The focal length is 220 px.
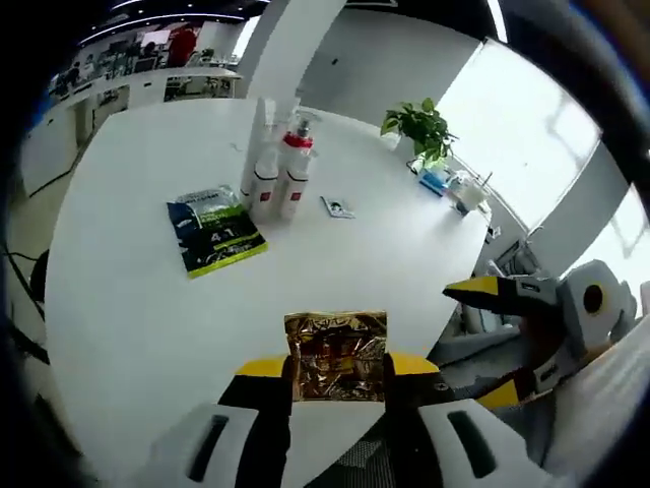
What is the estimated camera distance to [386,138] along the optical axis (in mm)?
1215

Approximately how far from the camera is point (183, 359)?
0.483ft

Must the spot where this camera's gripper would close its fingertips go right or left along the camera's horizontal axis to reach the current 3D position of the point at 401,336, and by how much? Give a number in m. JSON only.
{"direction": "right", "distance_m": 0.097}

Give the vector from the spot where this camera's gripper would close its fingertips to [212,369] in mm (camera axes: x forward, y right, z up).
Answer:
(32, -111, -54)

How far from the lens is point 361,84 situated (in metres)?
2.09

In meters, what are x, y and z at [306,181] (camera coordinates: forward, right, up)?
(0.285, -0.040, 0.106)

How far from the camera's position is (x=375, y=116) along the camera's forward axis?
219.5 centimetres

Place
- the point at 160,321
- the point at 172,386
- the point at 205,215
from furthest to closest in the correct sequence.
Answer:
the point at 205,215 > the point at 160,321 > the point at 172,386

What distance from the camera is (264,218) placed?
0.30m

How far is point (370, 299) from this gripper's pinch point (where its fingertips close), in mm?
182

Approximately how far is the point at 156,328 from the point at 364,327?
199 millimetres

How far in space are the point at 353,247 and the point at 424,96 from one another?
8.079 ft

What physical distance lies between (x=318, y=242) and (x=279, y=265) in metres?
0.08

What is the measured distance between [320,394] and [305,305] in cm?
15.7

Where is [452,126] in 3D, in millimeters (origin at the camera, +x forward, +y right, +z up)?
(1750, 1273, 1412)

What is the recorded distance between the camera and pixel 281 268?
26.6 cm

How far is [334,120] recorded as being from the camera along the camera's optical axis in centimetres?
96.8

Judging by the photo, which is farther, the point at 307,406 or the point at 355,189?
the point at 355,189

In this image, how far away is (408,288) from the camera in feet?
1.15

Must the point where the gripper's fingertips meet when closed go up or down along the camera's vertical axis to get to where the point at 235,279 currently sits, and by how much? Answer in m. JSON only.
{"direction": "up", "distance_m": 0.025}

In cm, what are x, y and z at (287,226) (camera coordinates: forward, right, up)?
(32.0, -7.1, 4.7)

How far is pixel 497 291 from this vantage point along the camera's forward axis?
0.455ft

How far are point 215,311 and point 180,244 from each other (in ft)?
0.33

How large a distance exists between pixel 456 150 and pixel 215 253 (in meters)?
2.45

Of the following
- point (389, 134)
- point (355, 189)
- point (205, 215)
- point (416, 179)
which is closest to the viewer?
point (205, 215)

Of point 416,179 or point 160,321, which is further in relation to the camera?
point 416,179

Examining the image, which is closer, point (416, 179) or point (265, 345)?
point (265, 345)
